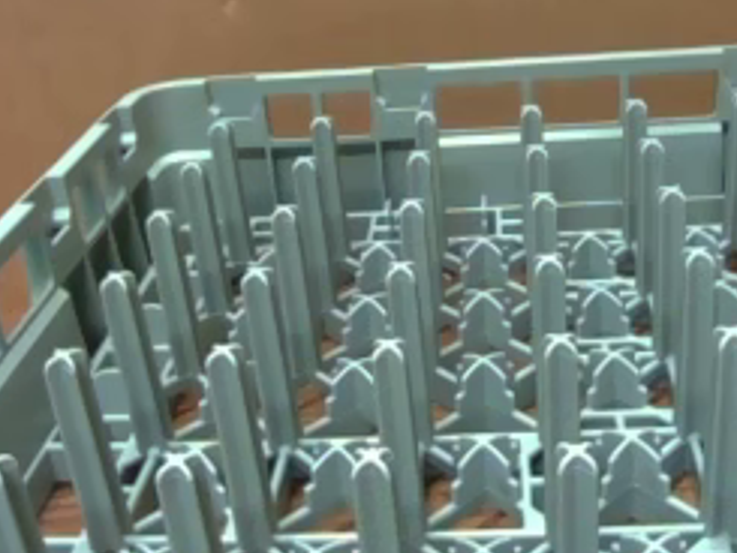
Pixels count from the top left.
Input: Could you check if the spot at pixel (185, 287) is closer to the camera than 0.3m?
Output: no
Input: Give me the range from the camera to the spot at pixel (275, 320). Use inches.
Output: 15.1in
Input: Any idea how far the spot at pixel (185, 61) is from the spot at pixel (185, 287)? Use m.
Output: 0.212m
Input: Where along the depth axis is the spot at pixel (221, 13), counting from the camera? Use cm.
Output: 59.0cm
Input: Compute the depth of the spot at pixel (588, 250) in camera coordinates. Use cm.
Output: 50.5cm
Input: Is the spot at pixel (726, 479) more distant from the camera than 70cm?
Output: no
